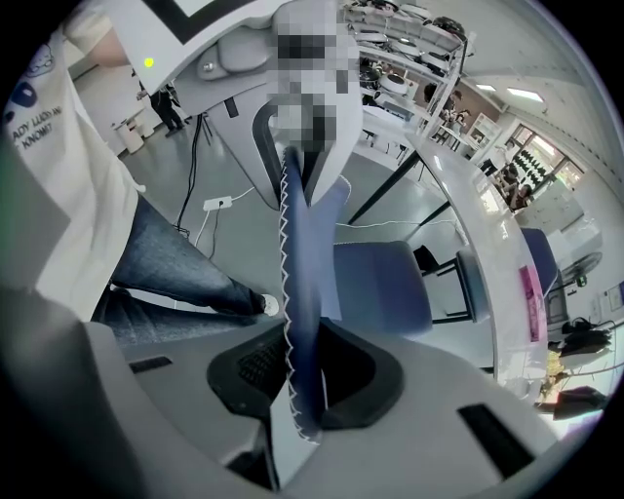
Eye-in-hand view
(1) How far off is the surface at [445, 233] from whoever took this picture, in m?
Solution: About 1.25 meters from the camera.
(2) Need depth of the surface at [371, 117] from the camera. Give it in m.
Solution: It's about 1.64 meters away.
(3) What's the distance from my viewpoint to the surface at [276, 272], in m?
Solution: It's roughly 0.96 meters from the lens.
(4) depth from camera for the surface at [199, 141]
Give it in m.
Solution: About 1.52 meters.
